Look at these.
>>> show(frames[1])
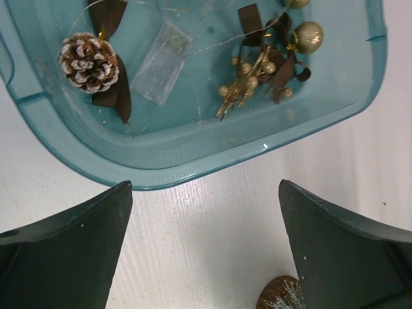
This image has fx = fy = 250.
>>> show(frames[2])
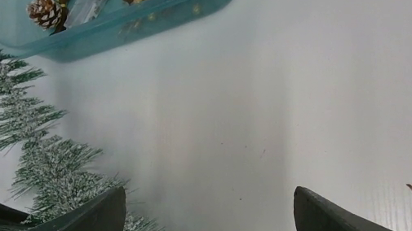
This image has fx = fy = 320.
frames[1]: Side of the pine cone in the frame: left.
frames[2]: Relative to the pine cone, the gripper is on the right.
